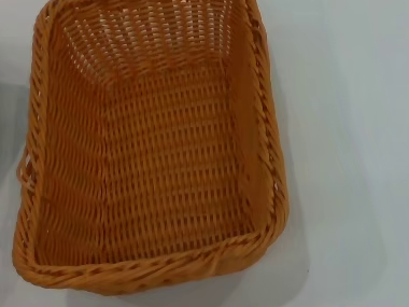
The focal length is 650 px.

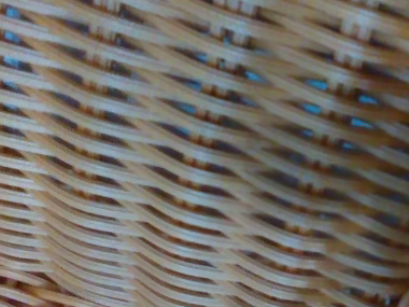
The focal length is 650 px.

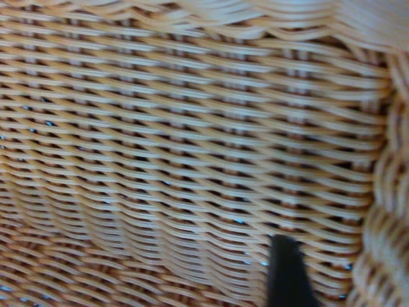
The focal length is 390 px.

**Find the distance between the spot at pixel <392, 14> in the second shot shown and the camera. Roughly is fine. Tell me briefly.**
About 14cm.

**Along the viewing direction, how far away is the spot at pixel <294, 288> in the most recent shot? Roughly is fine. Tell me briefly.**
Around 9cm.

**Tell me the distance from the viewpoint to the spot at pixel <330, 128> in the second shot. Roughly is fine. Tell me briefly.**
Roughly 15cm.

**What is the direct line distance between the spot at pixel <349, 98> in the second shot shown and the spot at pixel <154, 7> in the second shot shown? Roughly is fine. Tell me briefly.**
Approximately 5cm.

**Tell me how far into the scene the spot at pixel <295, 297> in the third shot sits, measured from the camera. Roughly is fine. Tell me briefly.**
I'd estimate 9cm.

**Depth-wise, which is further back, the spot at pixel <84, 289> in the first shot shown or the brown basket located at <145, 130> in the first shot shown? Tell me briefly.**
The more distant is the brown basket located at <145, 130> in the first shot shown.

